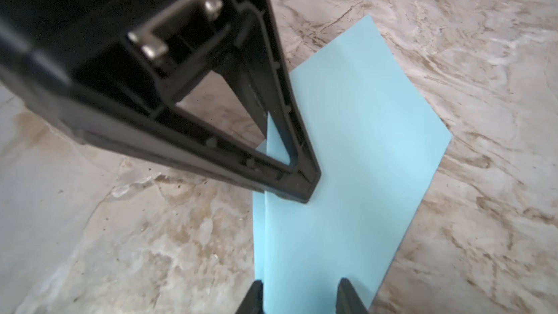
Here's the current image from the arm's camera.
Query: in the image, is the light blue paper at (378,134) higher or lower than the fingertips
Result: higher
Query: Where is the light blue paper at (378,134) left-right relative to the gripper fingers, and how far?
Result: 5.4 cm right
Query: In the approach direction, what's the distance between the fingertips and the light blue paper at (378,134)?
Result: 8.2 cm
